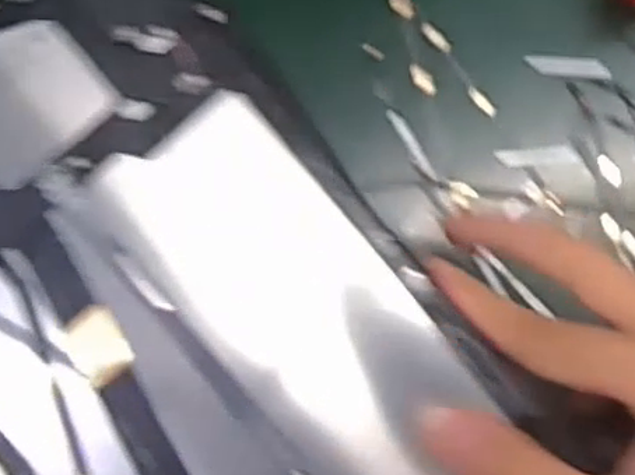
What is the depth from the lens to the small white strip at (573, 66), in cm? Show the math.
Opposite edges: (529, 66), (609, 70)
Physical size across the view ~ 3.5 cm
Apparent size = sqrt((609 - 529)**2 + (70 - 66)**2) = 80 px
Focal length ~ 890 px
Depth = focal length * physical size / apparent size = 890 * 3.5 / 80 = 38.9 cm
